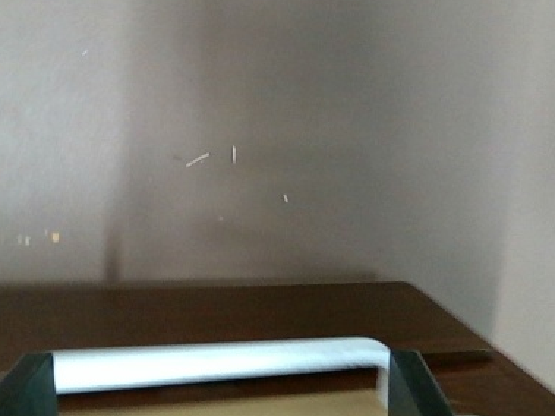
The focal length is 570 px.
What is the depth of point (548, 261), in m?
0.453
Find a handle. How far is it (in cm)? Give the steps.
Pixel: (226, 364)
Endpoints: (220, 343), (222, 381)
Apparent span = √((222 - 220)² + (381 - 343)²) = 38 px
True span ≈ 1.7 cm
Depth = focal length · true span / apparent span = 570 · 1.7 / 38 = 25.5 cm
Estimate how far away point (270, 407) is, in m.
0.239
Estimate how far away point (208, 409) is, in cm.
23.4
